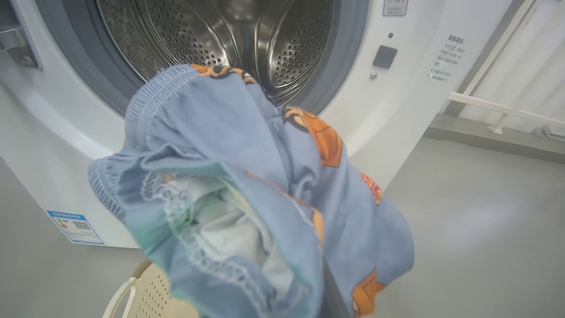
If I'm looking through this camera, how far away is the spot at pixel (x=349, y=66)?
The spot at pixel (x=349, y=66) sits about 243 mm away.
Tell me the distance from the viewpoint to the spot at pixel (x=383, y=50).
It's roughly 232 mm from the lens.
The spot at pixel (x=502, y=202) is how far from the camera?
Close to 796 mm.
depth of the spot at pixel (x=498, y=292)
Roughly 506 mm.
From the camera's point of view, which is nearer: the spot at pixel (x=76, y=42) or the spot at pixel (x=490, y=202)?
The spot at pixel (x=76, y=42) is nearer the lens.
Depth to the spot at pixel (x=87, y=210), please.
It's 342 mm away.
